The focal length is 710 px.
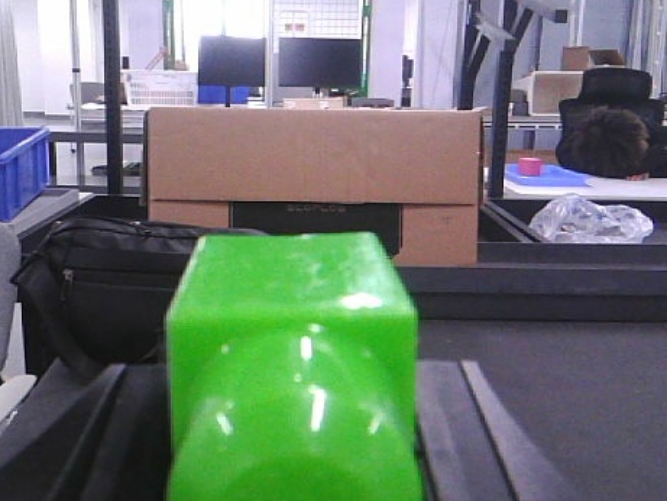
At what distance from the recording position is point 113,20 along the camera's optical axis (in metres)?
1.74

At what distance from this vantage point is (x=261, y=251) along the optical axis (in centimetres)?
10.4

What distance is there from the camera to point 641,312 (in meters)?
1.02

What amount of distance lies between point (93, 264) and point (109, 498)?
74.5 cm

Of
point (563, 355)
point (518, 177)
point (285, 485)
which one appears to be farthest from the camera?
point (518, 177)

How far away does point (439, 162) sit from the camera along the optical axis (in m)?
0.97

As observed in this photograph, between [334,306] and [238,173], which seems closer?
[334,306]

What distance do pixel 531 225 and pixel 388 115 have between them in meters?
0.88

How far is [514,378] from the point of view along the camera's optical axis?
832 mm

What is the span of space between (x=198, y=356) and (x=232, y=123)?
875 mm

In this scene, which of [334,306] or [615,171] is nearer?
[334,306]

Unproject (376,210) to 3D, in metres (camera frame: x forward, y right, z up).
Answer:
(0.973, 0.058, 0.054)

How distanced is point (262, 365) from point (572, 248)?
1.24 meters

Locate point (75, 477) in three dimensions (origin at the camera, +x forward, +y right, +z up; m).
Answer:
(0.082, -0.029, -0.026)

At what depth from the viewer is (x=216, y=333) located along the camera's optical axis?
8.5cm

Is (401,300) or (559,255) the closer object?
(401,300)

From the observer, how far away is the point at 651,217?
198.9 centimetres

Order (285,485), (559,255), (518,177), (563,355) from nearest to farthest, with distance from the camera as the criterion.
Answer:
1. (285,485)
2. (563,355)
3. (559,255)
4. (518,177)

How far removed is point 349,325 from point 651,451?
27.45 inches

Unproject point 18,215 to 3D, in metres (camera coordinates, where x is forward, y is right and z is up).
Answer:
(1.502, -0.678, 0.075)

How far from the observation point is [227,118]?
3.107ft

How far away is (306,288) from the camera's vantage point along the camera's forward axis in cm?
9.1

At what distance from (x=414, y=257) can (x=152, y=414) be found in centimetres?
90.7
